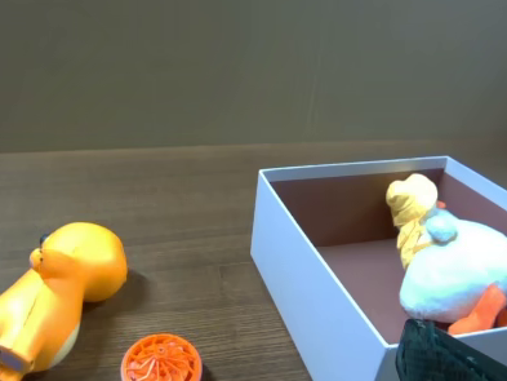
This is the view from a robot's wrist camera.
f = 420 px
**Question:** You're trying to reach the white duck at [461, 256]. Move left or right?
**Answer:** right

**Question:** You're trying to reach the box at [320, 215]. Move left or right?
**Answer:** right

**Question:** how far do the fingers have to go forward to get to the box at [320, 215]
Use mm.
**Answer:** 276 millimeters

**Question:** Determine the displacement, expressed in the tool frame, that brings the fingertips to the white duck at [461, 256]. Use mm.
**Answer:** right 193 millimeters, then down 106 millimeters, then forward 184 millimeters

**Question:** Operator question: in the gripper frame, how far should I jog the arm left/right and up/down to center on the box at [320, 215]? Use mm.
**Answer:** right 114 millimeters, then down 123 millimeters

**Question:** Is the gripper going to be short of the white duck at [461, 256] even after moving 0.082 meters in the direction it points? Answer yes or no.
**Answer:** yes

